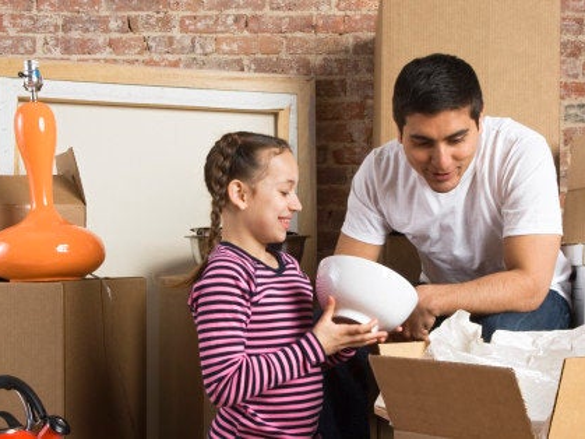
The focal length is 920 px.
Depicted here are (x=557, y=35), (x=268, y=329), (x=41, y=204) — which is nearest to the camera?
(x=268, y=329)

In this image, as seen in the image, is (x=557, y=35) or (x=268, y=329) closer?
(x=268, y=329)

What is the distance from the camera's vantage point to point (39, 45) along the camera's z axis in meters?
2.69

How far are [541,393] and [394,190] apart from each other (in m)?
0.87

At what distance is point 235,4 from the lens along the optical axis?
2.72 meters

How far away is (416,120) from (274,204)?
386 millimetres

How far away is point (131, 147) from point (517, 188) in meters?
1.16

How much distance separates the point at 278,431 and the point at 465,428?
509 millimetres

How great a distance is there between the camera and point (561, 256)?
2.03 m

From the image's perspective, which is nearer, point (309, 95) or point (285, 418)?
point (285, 418)

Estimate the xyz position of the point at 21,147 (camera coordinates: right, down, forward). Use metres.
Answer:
(-0.55, -0.15, 1.89)

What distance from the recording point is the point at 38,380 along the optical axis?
1762 mm

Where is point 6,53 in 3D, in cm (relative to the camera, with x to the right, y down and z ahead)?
(-83, -48, 269)

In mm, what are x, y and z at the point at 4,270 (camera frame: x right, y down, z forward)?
(-563, 100, 1810)

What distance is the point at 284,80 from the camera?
8.63 feet

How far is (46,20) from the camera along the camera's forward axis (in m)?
2.70

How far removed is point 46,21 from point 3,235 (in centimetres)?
107

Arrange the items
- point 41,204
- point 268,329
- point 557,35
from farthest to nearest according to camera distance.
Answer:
1. point 557,35
2. point 41,204
3. point 268,329

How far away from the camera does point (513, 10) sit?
2.34m

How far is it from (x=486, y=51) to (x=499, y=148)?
19.0 inches

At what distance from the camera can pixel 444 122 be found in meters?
1.81

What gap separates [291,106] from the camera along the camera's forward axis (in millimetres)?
2635
